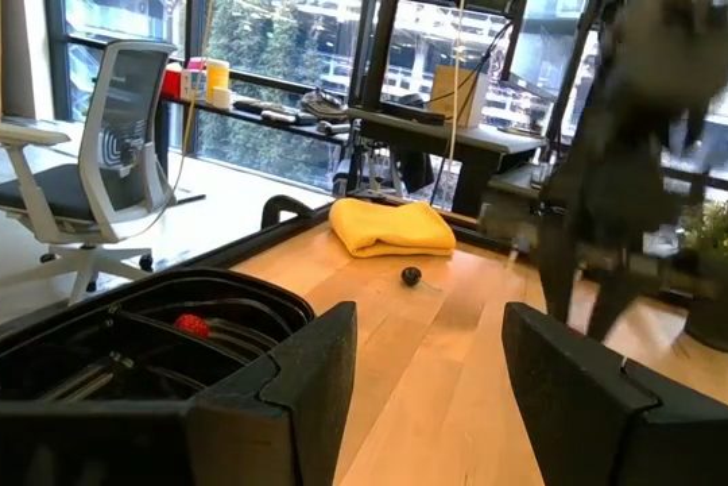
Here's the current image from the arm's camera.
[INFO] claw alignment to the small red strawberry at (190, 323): left: 0.177 m and down: 0.125 m
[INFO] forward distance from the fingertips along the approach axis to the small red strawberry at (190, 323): 0.217 m
